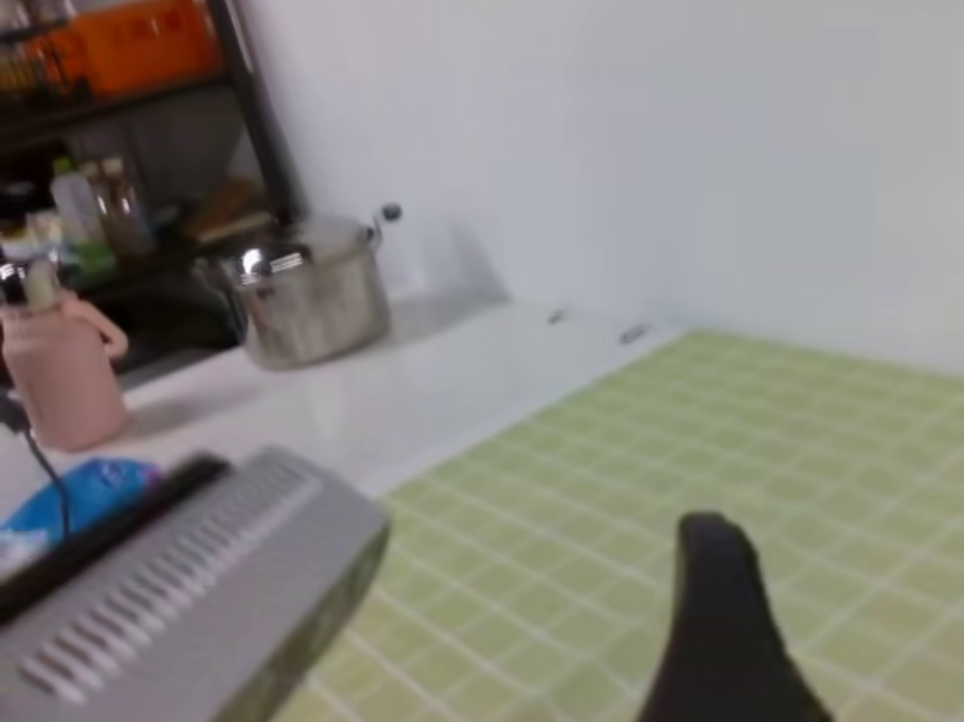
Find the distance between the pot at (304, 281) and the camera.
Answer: 1260mm.
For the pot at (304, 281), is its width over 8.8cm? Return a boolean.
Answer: True
